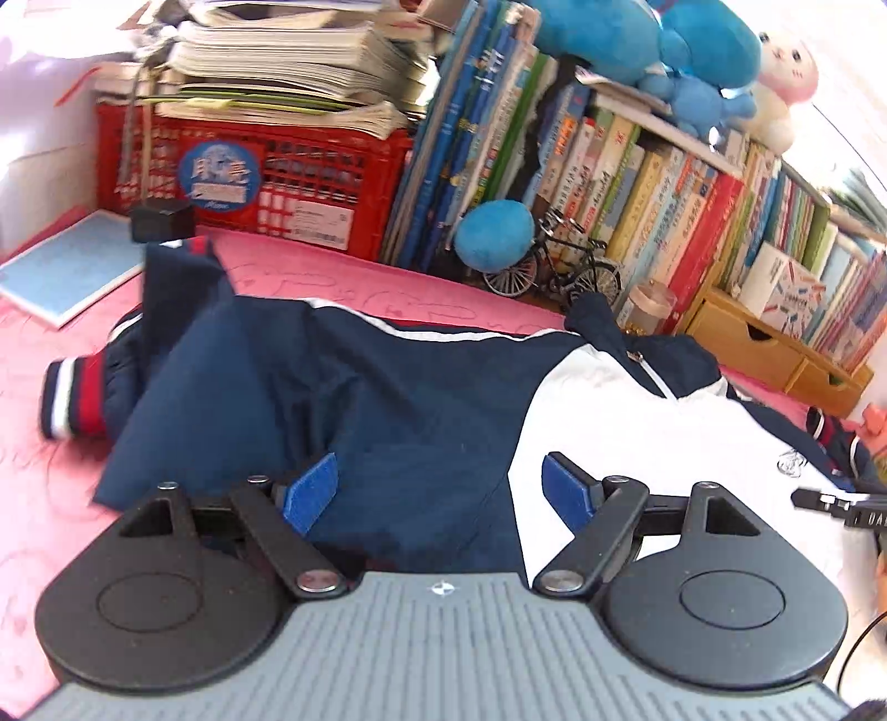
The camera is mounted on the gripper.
the blue plush ball physical width:
3 inches
true distance the red crate near (249, 182) to the blue plush ball near (494, 235):
10 inches
